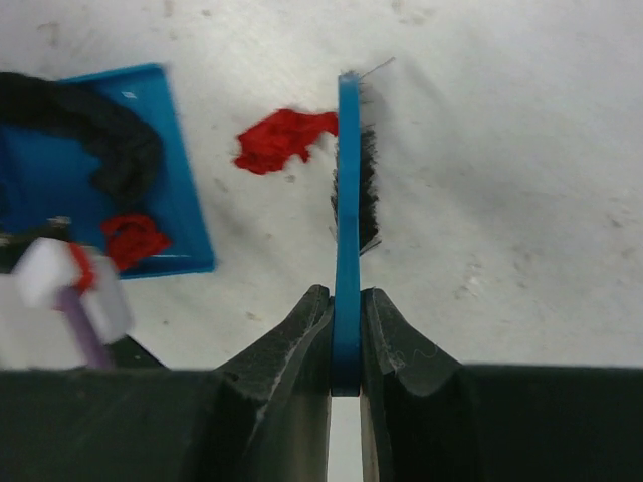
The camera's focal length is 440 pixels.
extra camera distance the surface at (452, 317) compared to the surface at (554, 174): 5.3cm
dist the surface at (434, 129) to the surface at (452, 317): 12.0cm
the surface at (352, 128) observed depth: 16.6cm
camera depth of the surface at (434, 129): 22.4cm
the surface at (341, 329) camera distance: 11.8cm
point-to-point distance the surface at (268, 163)–the surface at (341, 329): 15.2cm
